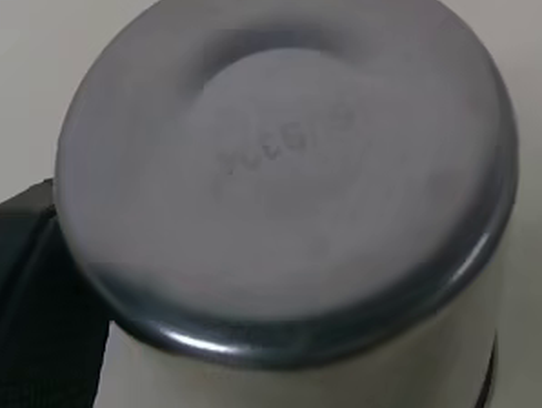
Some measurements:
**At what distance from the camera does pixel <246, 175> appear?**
6.9 cm

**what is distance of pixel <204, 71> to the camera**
7.5 cm

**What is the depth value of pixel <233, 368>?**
6.6 cm

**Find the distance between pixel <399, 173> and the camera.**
6.6 cm

